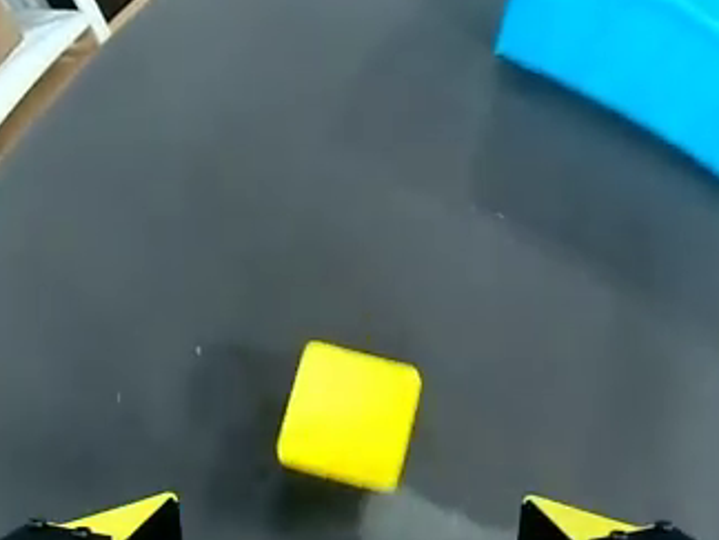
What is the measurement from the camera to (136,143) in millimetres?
177

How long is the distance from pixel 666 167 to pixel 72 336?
10.33 inches

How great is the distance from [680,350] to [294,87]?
7.50 inches

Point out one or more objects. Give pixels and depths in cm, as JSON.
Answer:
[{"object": "yellow cube", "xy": [349, 418], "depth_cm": 11.0}]

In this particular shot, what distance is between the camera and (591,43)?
0.541 feet

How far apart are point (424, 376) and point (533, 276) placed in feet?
0.18

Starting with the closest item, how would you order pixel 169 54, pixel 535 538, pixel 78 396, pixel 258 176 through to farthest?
pixel 535 538
pixel 78 396
pixel 258 176
pixel 169 54

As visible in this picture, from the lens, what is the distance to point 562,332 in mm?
151

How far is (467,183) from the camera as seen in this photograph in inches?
6.80

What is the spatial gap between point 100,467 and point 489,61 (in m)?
0.23

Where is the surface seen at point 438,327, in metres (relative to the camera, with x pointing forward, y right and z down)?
(0.150, 0.026, 0.019)

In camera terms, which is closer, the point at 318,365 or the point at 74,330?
the point at 318,365

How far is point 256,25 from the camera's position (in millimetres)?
207

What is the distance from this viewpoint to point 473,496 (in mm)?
130

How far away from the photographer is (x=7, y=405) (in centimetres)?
13.3

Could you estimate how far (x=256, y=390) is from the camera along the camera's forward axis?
0.462 feet

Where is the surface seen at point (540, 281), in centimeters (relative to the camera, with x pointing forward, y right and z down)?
(15.8, 6.4, 0.3)

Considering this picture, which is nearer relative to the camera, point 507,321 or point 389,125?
point 507,321
